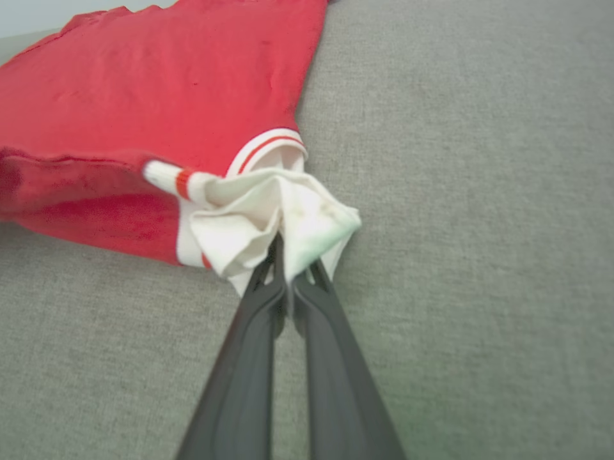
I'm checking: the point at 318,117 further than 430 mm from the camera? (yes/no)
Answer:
no
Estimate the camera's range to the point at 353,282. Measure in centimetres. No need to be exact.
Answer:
14 cm
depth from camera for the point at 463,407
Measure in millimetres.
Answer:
118 mm
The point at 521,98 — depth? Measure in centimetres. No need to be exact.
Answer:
20 cm
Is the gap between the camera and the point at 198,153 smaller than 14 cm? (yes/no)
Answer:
no
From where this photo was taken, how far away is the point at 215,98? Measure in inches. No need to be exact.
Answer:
9 in
